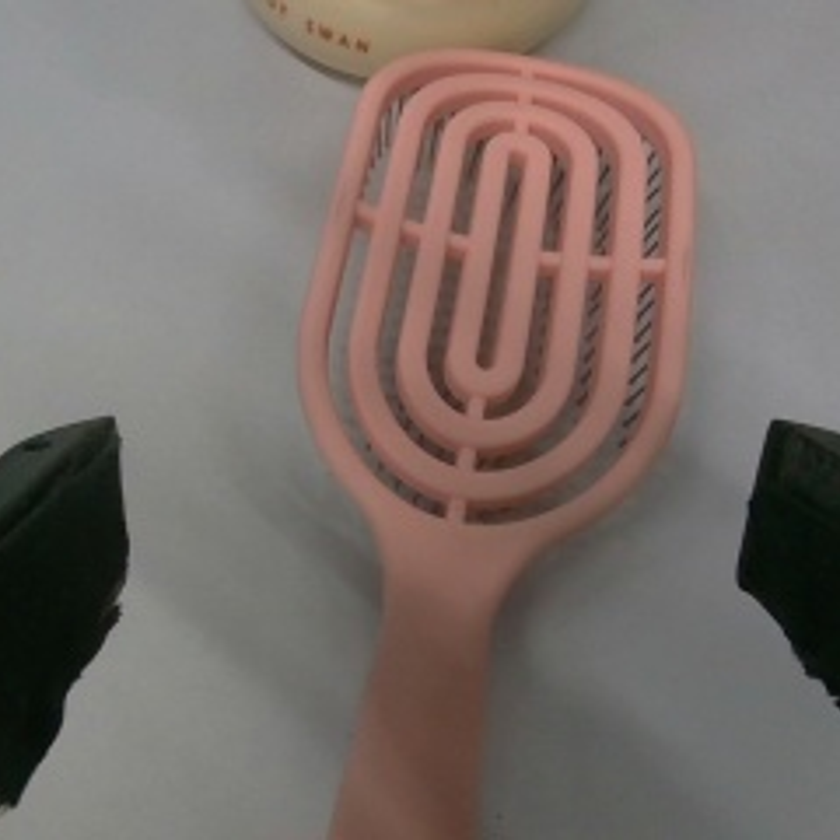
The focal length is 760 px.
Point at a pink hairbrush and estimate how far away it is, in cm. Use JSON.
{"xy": [495, 327], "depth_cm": 15.1}
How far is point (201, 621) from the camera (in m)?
0.161
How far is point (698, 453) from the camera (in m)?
0.170
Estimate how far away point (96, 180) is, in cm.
19.9
